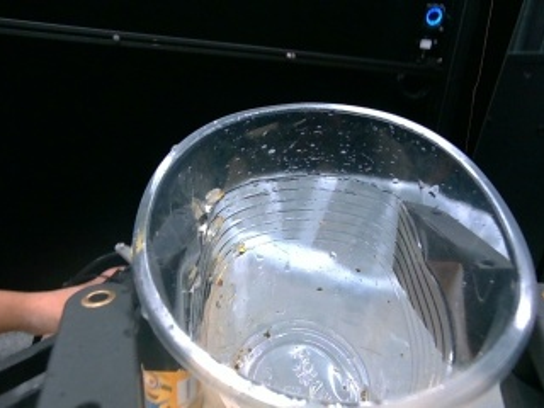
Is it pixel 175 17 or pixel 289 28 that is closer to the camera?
pixel 175 17

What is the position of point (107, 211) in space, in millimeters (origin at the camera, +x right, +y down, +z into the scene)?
(-564, 27, 1267)

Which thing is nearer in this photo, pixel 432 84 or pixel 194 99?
pixel 194 99

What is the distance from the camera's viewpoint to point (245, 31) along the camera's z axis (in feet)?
3.948

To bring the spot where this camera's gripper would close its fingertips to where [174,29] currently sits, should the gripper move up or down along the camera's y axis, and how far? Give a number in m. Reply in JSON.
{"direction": "up", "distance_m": 0.542}

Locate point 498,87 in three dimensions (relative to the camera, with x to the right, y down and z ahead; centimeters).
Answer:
(92.6, -47.5, 149.7)

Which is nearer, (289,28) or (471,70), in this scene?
(289,28)

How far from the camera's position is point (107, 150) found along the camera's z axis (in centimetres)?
119.3

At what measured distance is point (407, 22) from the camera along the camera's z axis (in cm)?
139.9

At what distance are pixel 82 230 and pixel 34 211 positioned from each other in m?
0.154

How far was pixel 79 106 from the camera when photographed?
112.2 centimetres

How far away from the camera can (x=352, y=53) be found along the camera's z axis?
53.60 inches

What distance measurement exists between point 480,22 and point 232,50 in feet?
3.115

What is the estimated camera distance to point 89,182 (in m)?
1.212

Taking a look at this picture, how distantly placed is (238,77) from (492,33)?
3.213 feet

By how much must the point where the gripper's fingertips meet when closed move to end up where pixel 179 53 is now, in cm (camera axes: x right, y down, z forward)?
(-29.9, -47.8, 104.2)

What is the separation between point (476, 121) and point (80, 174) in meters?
1.524

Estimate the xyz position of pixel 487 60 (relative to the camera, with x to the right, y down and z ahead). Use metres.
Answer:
(0.834, -0.557, 1.424)

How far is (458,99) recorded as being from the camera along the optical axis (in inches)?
58.49

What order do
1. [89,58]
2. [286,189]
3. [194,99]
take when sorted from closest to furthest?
[286,189] < [89,58] < [194,99]

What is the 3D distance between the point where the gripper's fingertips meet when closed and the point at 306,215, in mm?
40

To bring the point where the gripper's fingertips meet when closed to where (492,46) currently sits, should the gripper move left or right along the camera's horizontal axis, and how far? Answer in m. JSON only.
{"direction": "right", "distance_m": 0.833}

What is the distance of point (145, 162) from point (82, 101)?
0.858ft

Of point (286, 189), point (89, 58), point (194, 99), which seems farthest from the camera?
point (194, 99)

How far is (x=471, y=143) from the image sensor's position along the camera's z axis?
1.567 metres

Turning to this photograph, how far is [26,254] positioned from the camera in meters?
1.239
